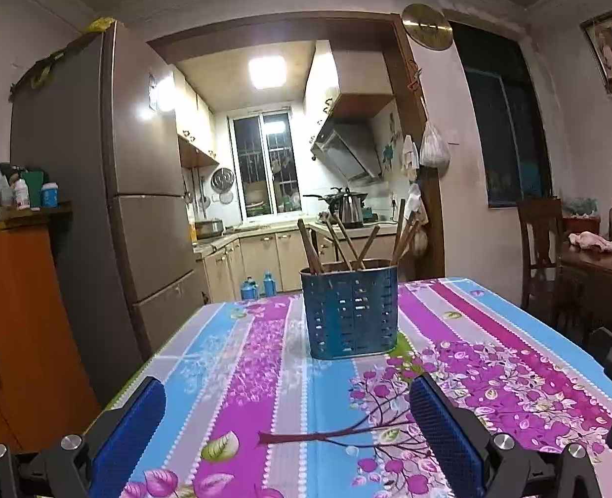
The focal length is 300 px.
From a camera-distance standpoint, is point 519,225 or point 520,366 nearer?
point 520,366

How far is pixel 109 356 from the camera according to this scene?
0.86 metres

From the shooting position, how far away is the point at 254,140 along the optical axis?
3.66 m

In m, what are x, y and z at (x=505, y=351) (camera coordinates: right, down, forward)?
(0.325, 0.151, 0.392)

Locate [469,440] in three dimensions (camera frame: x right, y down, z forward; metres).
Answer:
(0.048, 0.052, 0.064)

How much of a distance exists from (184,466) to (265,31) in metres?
1.99

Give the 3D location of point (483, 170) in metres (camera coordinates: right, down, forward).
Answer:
(1.075, -0.502, 1.578)

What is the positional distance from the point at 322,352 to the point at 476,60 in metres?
2.22

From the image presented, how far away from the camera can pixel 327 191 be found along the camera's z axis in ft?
12.10

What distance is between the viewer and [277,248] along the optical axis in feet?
10.75

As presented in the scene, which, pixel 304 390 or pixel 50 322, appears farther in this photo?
pixel 50 322

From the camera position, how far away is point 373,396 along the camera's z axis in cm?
35.2

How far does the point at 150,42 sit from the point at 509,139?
7.704 feet

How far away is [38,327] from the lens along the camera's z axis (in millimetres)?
608

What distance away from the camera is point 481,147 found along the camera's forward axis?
5.120ft

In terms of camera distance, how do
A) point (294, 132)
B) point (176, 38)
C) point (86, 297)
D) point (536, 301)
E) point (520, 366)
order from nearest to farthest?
1. point (520, 366)
2. point (86, 297)
3. point (176, 38)
4. point (536, 301)
5. point (294, 132)

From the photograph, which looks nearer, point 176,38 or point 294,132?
point 176,38

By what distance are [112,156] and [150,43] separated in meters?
1.12

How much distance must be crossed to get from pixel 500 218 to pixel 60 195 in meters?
2.23

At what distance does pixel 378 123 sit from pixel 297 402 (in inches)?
90.64

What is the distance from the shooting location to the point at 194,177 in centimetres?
346.6

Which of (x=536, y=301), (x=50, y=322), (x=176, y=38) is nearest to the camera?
(x=50, y=322)

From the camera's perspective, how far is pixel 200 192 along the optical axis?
3.52 meters
